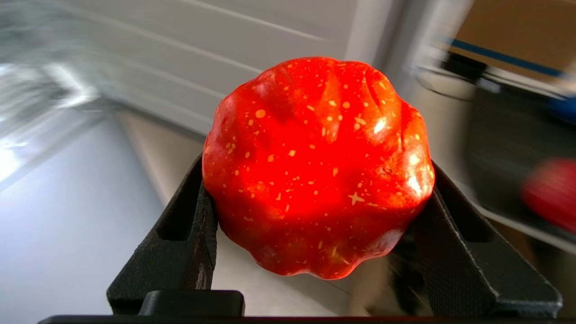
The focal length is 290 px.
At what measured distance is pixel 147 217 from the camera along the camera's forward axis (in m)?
0.960

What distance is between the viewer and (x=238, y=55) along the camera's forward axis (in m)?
0.293

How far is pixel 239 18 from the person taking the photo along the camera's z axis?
0.866 feet

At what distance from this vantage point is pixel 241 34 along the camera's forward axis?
275 millimetres

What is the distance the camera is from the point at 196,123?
411mm

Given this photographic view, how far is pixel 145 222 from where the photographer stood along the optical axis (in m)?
0.956

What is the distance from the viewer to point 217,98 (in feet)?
1.162
